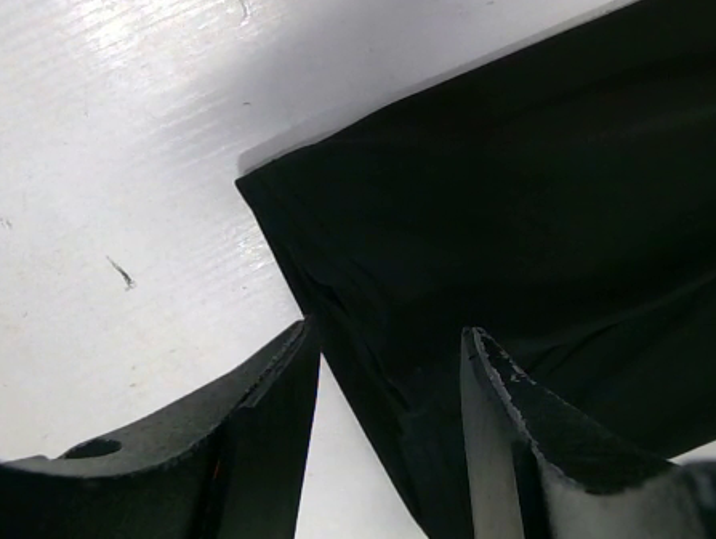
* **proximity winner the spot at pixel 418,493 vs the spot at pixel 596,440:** The spot at pixel 596,440.
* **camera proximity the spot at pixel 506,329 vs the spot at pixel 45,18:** The spot at pixel 45,18.
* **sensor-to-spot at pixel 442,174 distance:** 21.9 centimetres.
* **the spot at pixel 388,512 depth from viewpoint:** 29.8 centimetres.
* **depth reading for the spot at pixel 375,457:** 28.2 centimetres.
